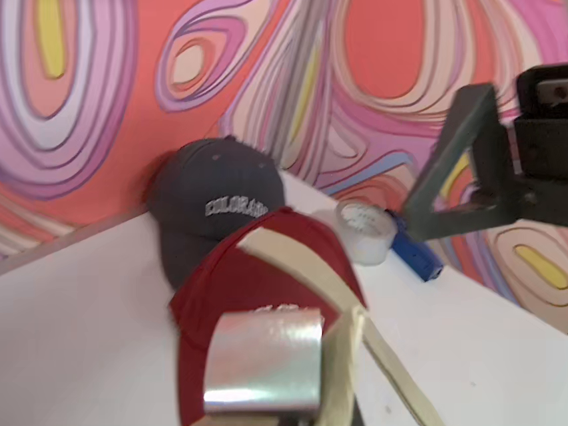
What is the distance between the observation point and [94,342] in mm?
449

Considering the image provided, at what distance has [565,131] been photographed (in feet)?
0.655

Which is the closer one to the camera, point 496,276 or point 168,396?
point 168,396

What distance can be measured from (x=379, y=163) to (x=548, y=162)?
61.0 centimetres

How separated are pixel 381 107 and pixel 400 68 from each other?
0.073 m

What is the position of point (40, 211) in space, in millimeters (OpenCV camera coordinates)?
(-280, -5, 542)

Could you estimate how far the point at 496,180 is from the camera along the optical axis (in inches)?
8.48

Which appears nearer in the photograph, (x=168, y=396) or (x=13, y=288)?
(x=168, y=396)

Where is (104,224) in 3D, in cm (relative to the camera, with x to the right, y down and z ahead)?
(-22.9, 1.0, 60.3)

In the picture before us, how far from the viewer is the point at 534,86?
0.687 feet

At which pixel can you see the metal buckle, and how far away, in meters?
[263,363], 0.085 meters

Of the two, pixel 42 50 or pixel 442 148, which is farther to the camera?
pixel 42 50

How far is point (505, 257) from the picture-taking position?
29.24 inches

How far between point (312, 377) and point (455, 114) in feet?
0.542

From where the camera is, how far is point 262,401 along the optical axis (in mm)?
84

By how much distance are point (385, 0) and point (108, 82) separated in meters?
0.466

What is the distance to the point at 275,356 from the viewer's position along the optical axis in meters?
0.085

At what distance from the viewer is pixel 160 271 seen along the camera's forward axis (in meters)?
0.548
